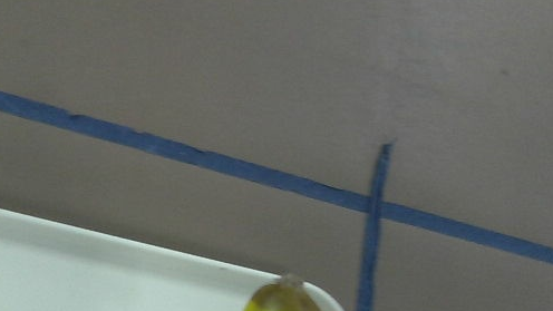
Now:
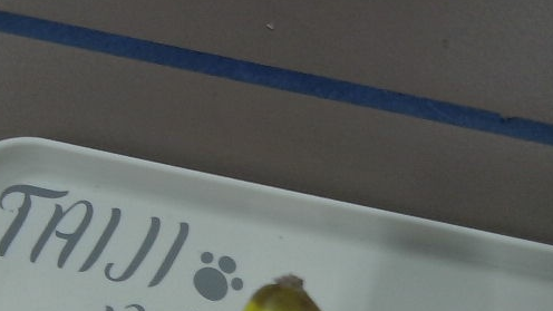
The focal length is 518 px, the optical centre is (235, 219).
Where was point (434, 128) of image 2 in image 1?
[1, 118]
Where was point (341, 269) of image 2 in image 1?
out of view
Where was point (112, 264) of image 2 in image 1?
out of view
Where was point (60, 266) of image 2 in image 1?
out of view
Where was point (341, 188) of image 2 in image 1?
out of view
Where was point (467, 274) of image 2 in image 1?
[7, 252]
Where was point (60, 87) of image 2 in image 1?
out of view
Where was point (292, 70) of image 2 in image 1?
out of view
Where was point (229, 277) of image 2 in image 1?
out of view
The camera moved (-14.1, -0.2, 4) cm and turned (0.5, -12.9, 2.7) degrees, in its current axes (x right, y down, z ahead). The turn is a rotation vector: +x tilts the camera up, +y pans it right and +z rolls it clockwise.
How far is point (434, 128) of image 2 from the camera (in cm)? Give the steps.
Same point in image 1: (1, 118)
Lens distortion: small
Without the rotation = (1, 118) rotated by (-0.5, 12.9, -2.7) degrees = (127, 137)
Shift in x = 127 - 434 = -307 px
Pixels from centre = 127 - 235 = -108 px
Depth = (focal length * move right - pixels from centre * move ahead) / shift = (518 * (-14.1) - (-108) * 4) / (-307) = (-7303.8 - (-432)) / (-307) = -6871.8 / (-307) = 22.4 cm
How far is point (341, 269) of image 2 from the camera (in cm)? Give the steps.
Same point in image 1: out of view, so can't triangulate
Depth ~ 20.9 cm
